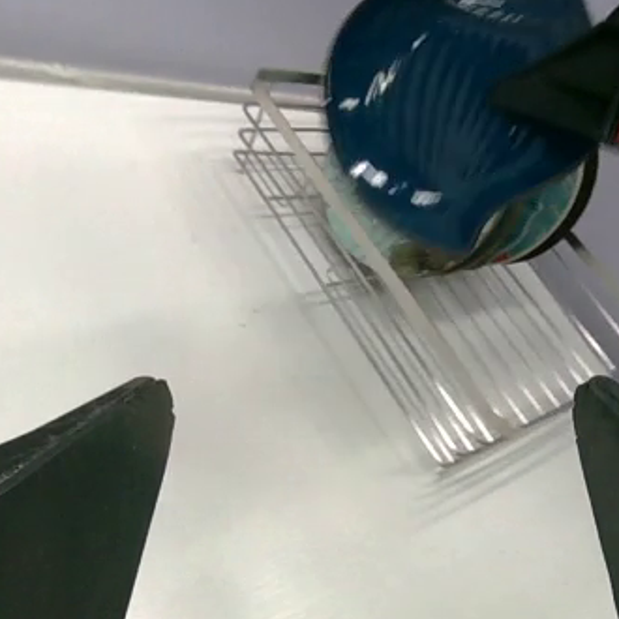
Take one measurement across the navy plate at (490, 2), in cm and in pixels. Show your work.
Physical size ≈ 16.3 cm
Opposite edges: (350, 175), (583, 2)
Apparent size = √((583 - 350)² + (175 - 2)²) = 290 px
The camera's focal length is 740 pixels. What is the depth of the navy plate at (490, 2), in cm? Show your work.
Depth = focal length · physical size / apparent size = 740 · 16.3 / 290 = 41.6 cm
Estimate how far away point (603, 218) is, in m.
0.93
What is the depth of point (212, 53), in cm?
77.9
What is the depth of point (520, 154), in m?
0.41
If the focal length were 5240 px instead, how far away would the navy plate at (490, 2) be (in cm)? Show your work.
Depth = focal length · physical size / apparent size = 5240 · 16.3 / 290 = 294.5 cm
